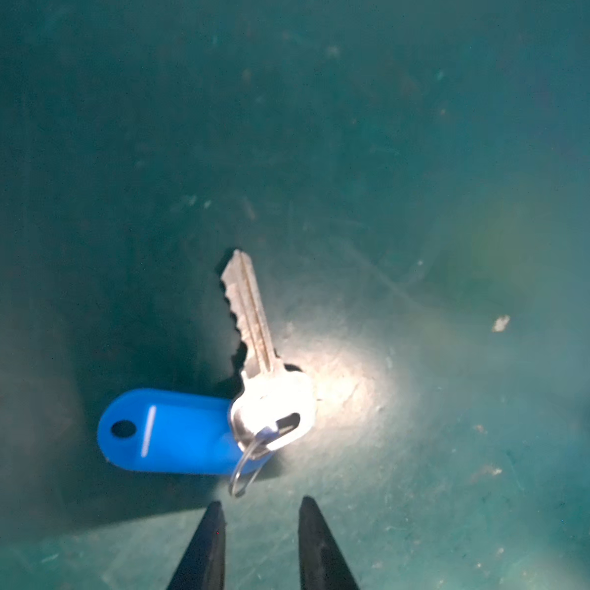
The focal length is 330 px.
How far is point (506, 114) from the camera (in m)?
0.085
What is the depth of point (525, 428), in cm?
12.7
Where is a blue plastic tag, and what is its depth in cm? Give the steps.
Position in the image: (162, 432)
Edge pixels: (97, 427), (232, 434)
Span in pixels = √((232 - 97)² + (434 - 427)²) = 135 px
True span ≈ 3.3 cm
Distance from the camera = focal length · true span / span in pixels = 330 · 3.3 / 135 = 8.1 cm
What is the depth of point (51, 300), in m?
0.071
